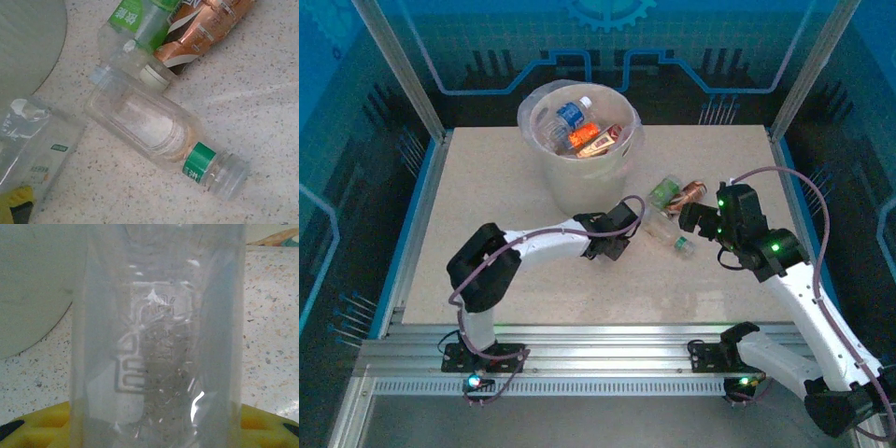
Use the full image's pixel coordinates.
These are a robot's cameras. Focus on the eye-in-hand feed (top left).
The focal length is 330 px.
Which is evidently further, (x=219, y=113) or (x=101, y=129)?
(x=101, y=129)

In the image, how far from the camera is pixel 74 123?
1.200ft

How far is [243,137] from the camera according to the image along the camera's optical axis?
1.053ft

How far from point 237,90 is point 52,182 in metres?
0.223

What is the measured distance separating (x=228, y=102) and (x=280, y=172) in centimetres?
8.5

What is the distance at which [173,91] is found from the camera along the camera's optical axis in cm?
35.6

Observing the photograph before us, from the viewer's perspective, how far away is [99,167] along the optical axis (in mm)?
362

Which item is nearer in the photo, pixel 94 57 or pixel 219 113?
pixel 219 113

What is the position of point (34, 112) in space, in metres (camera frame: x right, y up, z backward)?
(-0.108, 0.000, -0.311)

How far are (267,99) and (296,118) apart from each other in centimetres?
3.2

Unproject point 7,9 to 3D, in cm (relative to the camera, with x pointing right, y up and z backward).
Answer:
(-14.0, 10.1, -31.9)

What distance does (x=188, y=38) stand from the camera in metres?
0.317

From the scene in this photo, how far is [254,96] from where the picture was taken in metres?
0.327

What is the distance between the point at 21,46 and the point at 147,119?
0.167m

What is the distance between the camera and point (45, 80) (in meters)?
0.413

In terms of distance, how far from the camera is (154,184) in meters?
0.338
